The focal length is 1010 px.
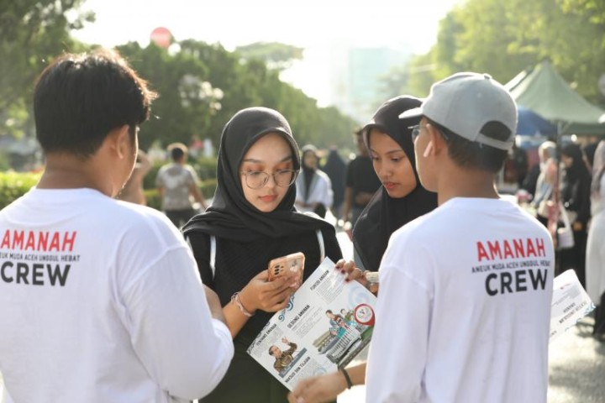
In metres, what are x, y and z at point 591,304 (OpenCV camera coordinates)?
(0.92, 0.33, 3.20)

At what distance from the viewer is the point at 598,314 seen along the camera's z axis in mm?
9539

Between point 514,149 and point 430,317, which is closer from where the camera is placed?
point 430,317

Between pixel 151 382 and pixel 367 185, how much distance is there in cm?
1052

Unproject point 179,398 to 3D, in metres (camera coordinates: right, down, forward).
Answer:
(-0.31, 0.50, 2.58)

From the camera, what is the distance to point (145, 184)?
27875 millimetres

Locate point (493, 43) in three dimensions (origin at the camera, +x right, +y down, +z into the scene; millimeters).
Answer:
(9349, -7747, 49281)

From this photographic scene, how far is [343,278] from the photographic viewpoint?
317 centimetres

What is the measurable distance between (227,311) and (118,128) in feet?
3.33

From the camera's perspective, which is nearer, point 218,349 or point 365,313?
point 218,349

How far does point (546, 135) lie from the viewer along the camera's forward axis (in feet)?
68.0

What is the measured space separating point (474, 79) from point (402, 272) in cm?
58

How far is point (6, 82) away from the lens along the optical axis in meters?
29.2

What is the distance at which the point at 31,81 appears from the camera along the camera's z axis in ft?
97.8

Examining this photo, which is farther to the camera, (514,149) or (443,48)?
(443,48)

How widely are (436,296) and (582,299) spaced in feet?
2.88

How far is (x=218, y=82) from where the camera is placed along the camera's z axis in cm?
6162

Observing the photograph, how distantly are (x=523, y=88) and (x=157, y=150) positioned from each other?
4195 cm

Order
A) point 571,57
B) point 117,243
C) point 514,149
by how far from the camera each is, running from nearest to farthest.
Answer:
point 117,243, point 514,149, point 571,57

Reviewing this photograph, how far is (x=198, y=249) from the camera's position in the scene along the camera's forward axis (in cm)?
357

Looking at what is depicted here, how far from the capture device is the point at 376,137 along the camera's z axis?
376 centimetres

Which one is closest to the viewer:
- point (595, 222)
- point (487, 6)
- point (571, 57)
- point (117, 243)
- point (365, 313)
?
point (117, 243)

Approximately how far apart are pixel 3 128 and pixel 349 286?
47000 mm
